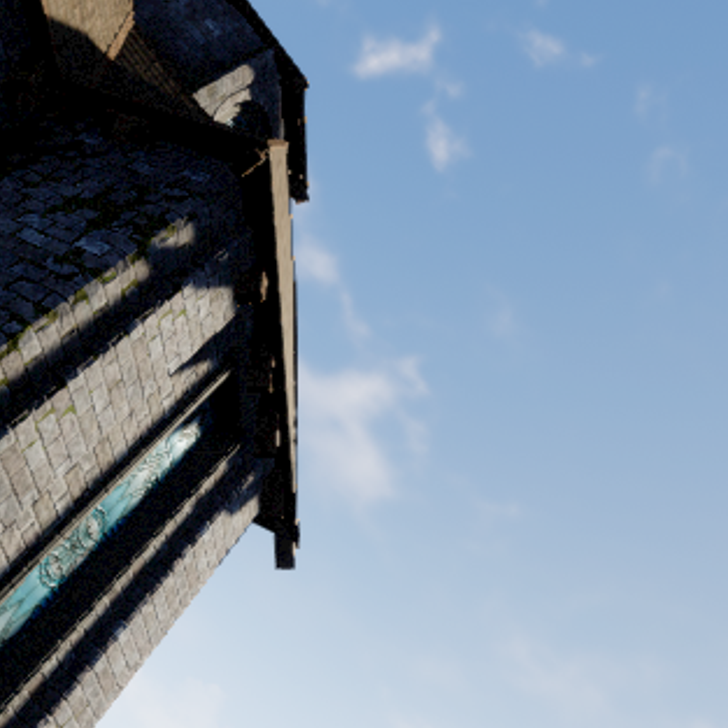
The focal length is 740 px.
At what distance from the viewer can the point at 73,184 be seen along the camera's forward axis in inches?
303

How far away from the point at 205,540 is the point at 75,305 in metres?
4.57

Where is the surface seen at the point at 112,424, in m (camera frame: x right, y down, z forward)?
(-2.47, 0.52, 7.40)

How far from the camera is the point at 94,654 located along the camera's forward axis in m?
8.94

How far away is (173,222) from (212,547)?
16.2ft

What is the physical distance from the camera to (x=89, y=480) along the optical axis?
7.79 meters

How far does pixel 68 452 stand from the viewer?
22.9 feet

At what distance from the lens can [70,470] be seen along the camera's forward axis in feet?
24.5

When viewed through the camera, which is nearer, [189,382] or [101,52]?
[189,382]

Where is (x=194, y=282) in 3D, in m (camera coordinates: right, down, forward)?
(-1.78, -0.89, 7.62)

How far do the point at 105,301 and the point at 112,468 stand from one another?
2.06 meters

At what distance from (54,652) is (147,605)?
1.34m

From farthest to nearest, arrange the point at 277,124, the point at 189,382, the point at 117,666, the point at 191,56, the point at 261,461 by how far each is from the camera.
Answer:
the point at 277,124, the point at 191,56, the point at 261,461, the point at 117,666, the point at 189,382

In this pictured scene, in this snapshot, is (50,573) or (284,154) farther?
(284,154)

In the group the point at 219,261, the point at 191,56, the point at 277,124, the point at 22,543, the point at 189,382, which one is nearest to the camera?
the point at 22,543

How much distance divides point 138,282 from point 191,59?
7060 mm

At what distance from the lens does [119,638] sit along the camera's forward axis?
9.18 meters

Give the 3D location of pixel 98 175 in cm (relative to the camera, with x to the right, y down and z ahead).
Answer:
(-291, -208, 783)

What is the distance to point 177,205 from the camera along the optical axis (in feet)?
24.4

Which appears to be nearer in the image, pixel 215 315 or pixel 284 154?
pixel 215 315

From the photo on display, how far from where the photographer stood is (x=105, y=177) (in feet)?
25.6

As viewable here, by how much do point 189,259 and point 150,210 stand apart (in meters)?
0.66

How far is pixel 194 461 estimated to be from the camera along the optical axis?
9742 mm
